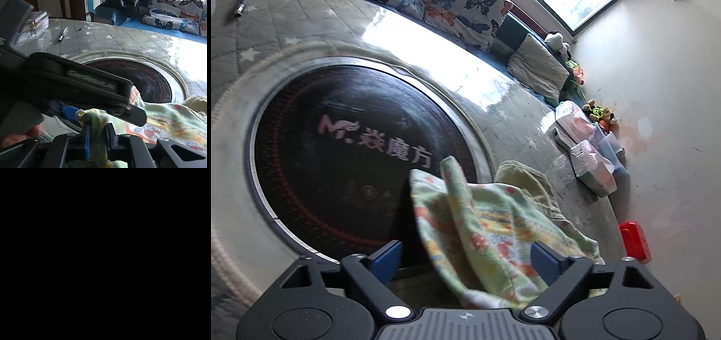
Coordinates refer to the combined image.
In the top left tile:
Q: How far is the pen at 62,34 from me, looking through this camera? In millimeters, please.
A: The pen at 62,34 sits about 580 mm away.
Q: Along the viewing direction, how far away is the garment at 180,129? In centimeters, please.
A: Estimated at 22.3 cm.
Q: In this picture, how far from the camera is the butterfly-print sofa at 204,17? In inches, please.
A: It's about 58.6 in away.
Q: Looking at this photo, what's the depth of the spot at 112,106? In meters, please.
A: I'd say 0.137 m.
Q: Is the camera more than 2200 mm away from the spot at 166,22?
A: No
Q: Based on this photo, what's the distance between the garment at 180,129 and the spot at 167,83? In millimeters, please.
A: 145 mm or so.
